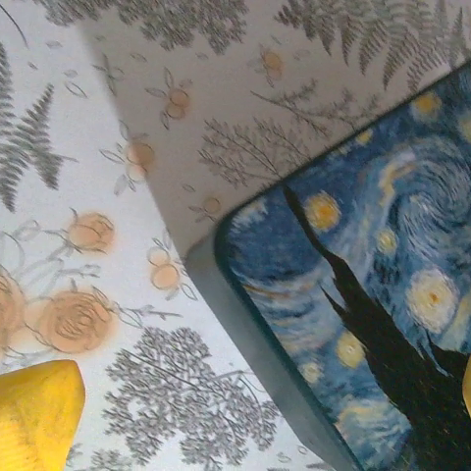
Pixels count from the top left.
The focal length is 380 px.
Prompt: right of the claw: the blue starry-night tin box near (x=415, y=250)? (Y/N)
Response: Y

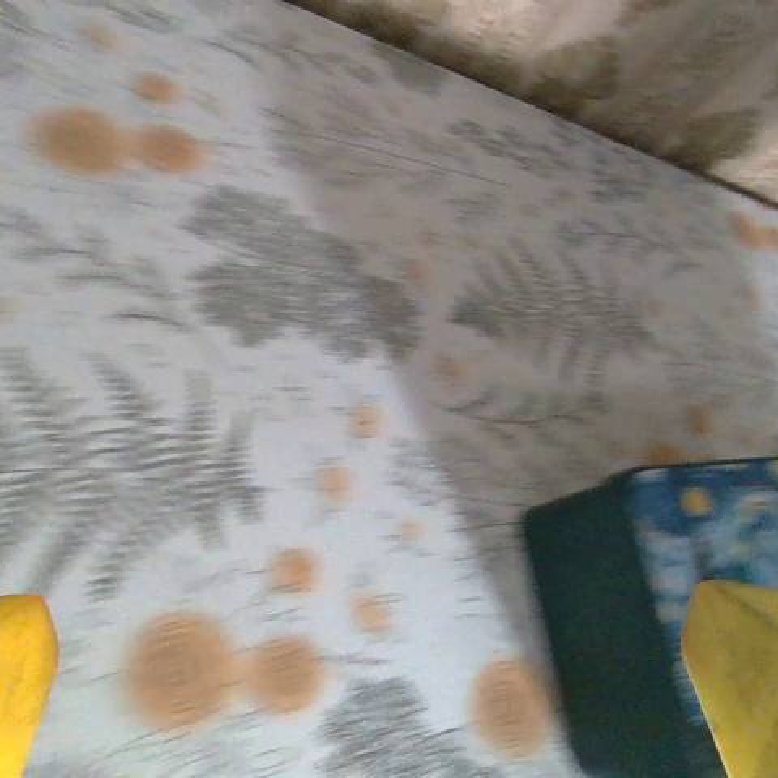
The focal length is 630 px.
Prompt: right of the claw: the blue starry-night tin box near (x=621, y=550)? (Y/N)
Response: Y

